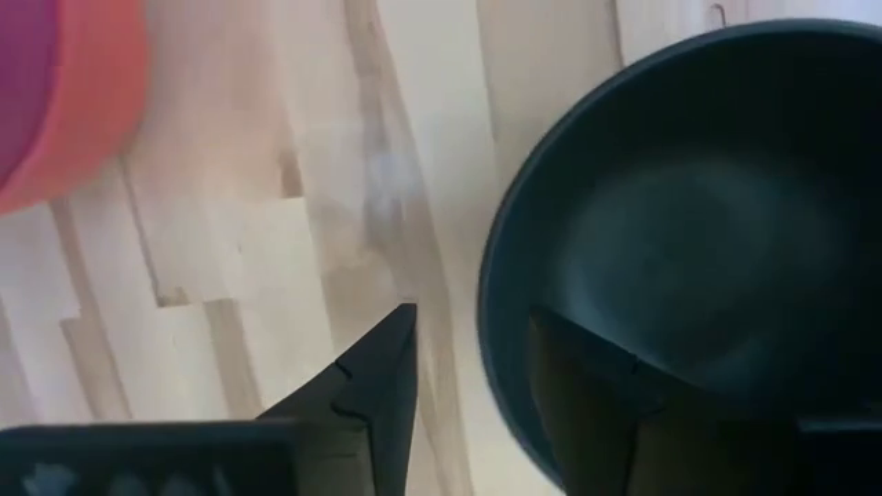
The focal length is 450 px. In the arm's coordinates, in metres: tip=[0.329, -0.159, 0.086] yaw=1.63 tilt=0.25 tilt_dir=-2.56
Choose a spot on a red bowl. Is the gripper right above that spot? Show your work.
Red bowl: pixel (72, 40)
Spot straight below the gripper: (484, 299)
Offset right in the picture ≈ -0.117 m
Offset up in the picture ≈ 0.073 m
Picture right, in the arm's axes = (cos(yaw), sin(yaw)) = (cos(1.63), sin(1.63)) = (-0.059, 0.998)
Picture up, in the arm's axes = (-sin(yaw), cos(yaw)) = (-0.998, -0.059)
Move = offset right · picture right + offset up · picture up = -0.117 · (-0.059, 0.998) + 0.073 · (-0.998, -0.059) = (-0.066, -0.121) m
New position = tip + move = (0.329, -0.159) + (-0.066, -0.121) = (0.263, -0.280) m
Length of the move = √((-0.066)² + (-0.121)²) = 0.138 m
Lined up (within 0.02 m)? 0.138 ≥ 0.02, so no
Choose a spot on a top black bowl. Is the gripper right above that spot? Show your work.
Top black bowl: pixel (686, 226)
Spot straight below the gripper: (484, 299)
Offset right in the picture ≈ 0.077 m
Offset up in the picture ≈ 0.015 m
Picture right, in the arm's axes = (cos(yaw), sin(yaw)) = (cos(1.63), sin(1.63)) = (-0.059, 0.998)
Picture up, in the arm's axes = (-sin(yaw), cos(yaw)) = (-0.998, -0.059)
Move = offset right · picture right + offset up · picture up = 0.077 · (-0.059, 0.998) + 0.015 · (-0.998, -0.059) = (-0.020, 0.076) m
New position = tip + move = (0.329, -0.159) + (-0.020, 0.076) = (0.309, -0.083) m
Length of the move = √((-0.020)² + 0.076²) = 0.079 m
Lined up (within 0.02 m)? 0.079 ≥ 0.02, so no
